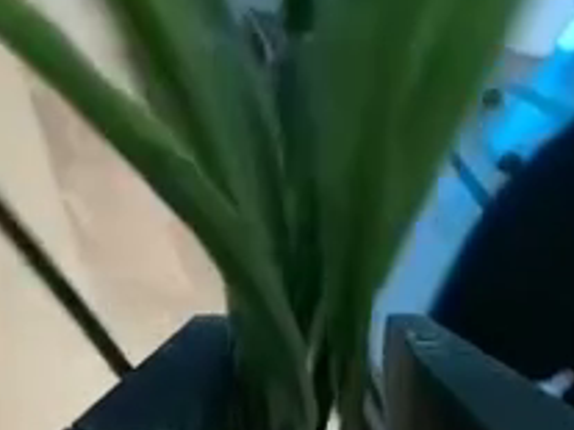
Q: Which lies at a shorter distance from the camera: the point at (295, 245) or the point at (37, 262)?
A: The point at (295, 245)
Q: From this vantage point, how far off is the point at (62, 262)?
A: 345 mm
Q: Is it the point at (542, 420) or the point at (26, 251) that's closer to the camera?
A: The point at (542, 420)
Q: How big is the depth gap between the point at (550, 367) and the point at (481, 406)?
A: 743 mm
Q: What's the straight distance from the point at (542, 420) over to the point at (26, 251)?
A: 286 mm
